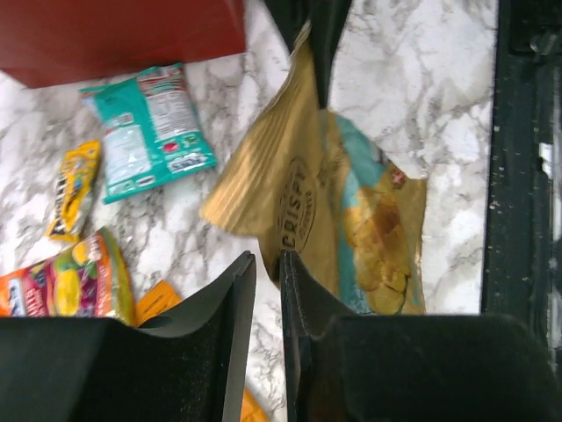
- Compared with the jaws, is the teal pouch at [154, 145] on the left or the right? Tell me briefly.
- Should be left.
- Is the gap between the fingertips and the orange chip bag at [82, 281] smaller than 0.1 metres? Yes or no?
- No.
